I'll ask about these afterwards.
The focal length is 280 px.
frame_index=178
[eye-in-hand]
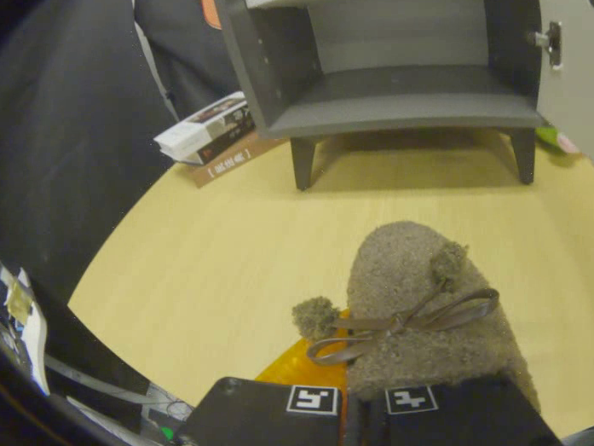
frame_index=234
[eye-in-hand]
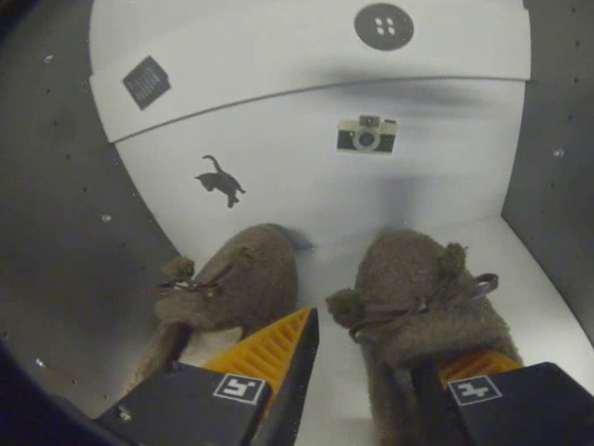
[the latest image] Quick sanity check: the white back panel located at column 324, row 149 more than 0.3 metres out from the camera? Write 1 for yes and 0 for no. 0
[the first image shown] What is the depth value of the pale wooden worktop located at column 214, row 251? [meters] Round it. About 0.40 metres
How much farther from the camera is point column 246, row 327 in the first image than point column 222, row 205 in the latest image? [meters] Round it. 0.06 metres
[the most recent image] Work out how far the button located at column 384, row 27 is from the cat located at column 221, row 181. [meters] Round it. About 0.17 metres
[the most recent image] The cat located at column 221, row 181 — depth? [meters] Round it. About 0.21 metres
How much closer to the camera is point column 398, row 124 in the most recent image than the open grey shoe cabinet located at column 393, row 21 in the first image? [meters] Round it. 0.19 metres
